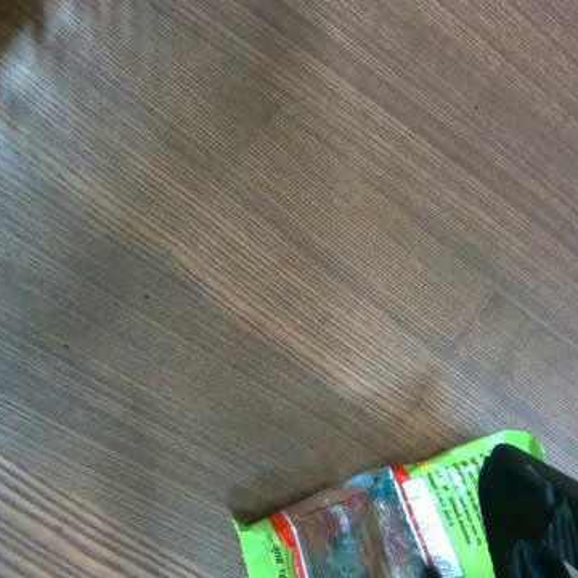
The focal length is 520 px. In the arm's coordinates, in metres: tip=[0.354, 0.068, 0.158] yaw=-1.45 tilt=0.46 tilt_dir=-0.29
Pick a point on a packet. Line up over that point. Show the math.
Packet: at (389, 524)
Going straight down, the gripper lands at: (156, 345)
Offset right in the image ~ 0.120 m
Offset up in the image ~ -0.094 m
Image right, in the arm's axes = (cos(yaw), sin(yaw)) = (cos(-1.45), sin(-1.45)) = (0.121, -0.993)
Image up, in the arm's axes = (-sin(yaw), cos(yaw)) = (0.993, 0.121)
Move = offset right * image right + offset up * image up = 0.120 * (0.121, -0.993) + (-0.094) * (0.993, 0.121) = (-0.079, -0.131) m
Target = tip + move = (0.354, 0.068) + (-0.079, -0.131) = (0.275, -0.063) m
Length of the move = sqrt((-0.079)**2 + (-0.131)**2) = 0.153 m
Already lined up (within 0.02 m)? 0.153 >= 0.02, so no
